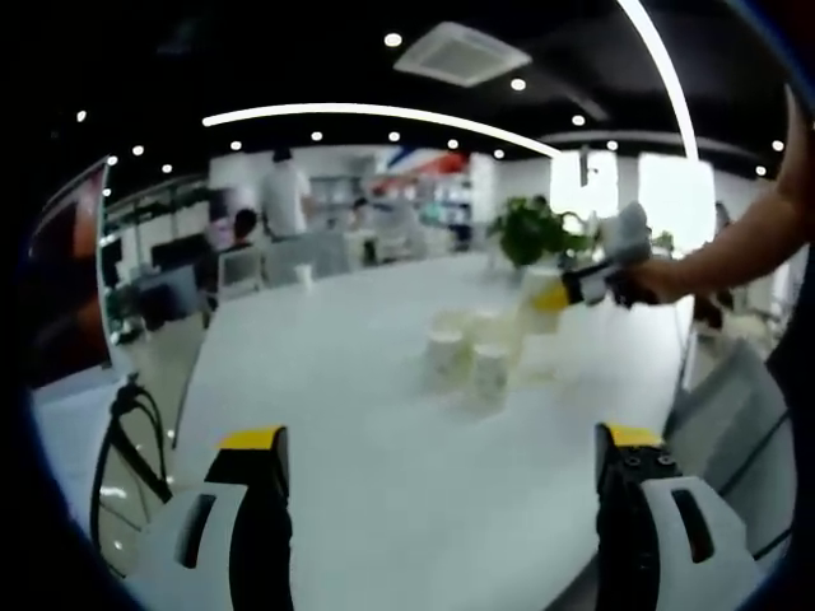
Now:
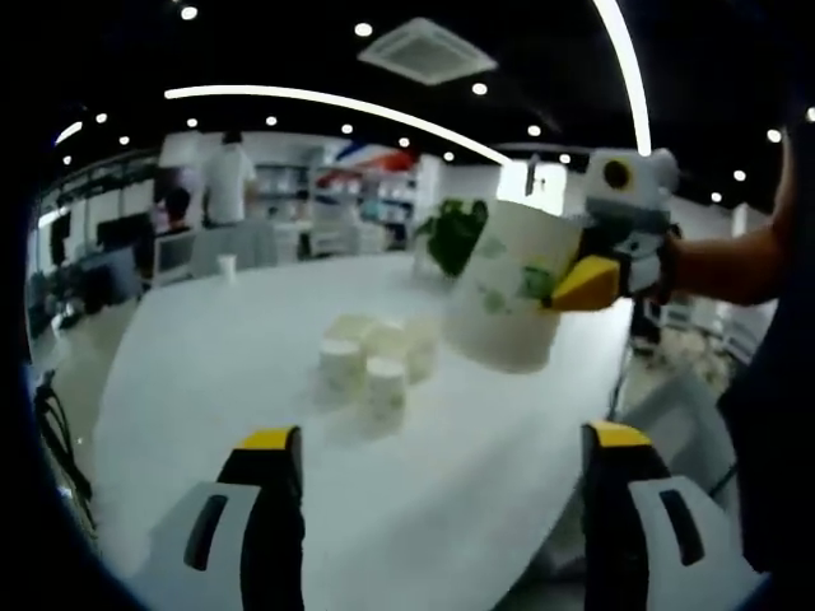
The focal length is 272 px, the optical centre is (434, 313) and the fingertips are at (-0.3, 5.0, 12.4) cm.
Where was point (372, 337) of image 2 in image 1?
[472, 326]
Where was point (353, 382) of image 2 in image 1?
[458, 366]
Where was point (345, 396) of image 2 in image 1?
[451, 379]
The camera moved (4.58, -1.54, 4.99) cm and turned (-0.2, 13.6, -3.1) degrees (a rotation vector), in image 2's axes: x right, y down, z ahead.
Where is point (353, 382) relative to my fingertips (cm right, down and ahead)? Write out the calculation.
Match in image 1: (458, 366)
Lens distortion: too large to triangulate
Depth by eye ≈ 34.1 cm
Right of the camera ≈ -10.8 cm
Down from the camera ≈ 9.2 cm
From the fingertips = (right, down, depth) - fingertips = (-10.8, 9.2, 34.1) - (-0.3, 5.0, 12.4) = (-10.5, 4.2, 21.7) cm
Between the fingers? no
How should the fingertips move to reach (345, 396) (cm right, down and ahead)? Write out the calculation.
Match in image 1: (451, 379)
Lens distortion: too large to triangulate
Depth by eye ≈ 34.3 cm
Right of the camera ≈ -12.1 cm
Down from the camera ≈ 11.3 cm
From the fingertips = (right, down, depth) - fingertips = (-12.1, 11.3, 34.3) - (-0.3, 5.0, 12.4) = (-11.8, 6.3, 21.9) cm
Between the fingers? no
